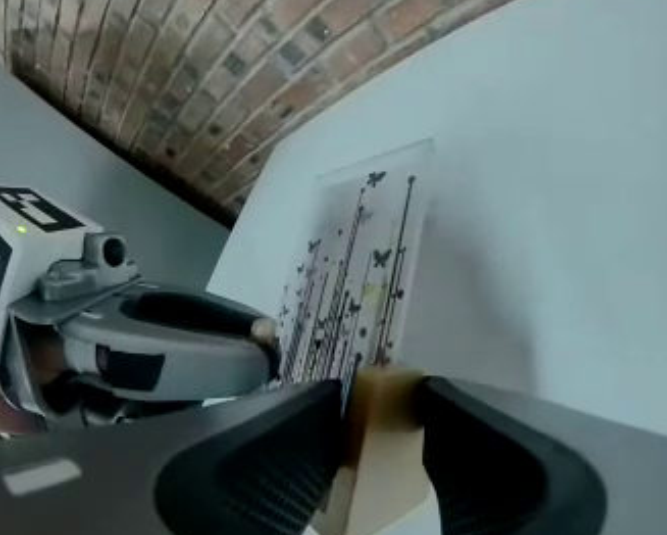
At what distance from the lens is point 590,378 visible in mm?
105

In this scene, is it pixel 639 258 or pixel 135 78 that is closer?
pixel 639 258

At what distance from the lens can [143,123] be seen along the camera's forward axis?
2.197 feet

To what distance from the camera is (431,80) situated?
0.307 meters

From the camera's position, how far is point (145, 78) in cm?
54.5

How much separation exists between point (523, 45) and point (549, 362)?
29.2 centimetres

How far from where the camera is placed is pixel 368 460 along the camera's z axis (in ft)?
0.334

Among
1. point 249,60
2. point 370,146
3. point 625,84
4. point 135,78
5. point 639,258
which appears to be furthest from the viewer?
point 135,78

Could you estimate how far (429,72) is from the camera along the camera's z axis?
320 millimetres

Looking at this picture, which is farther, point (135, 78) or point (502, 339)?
point (135, 78)

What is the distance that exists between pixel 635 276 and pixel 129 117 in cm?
93.2

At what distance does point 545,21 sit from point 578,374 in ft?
1.088

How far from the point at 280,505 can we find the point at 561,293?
14.8cm

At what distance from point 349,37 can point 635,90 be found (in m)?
0.395

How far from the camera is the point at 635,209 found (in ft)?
0.360

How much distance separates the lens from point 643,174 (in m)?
0.109

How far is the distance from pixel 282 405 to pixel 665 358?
0.149 meters

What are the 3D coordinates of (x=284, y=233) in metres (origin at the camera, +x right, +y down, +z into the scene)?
(-0.062, -0.042, 0.389)

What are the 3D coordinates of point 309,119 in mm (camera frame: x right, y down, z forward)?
(-53, -280, 553)

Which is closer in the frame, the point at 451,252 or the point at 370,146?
the point at 451,252

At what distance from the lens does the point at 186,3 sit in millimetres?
384

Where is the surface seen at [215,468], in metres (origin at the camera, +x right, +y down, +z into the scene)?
(-0.024, 0.039, 0.055)

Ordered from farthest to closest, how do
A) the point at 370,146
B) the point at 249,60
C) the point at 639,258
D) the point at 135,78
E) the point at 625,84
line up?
the point at 135,78 > the point at 249,60 > the point at 370,146 > the point at 625,84 > the point at 639,258
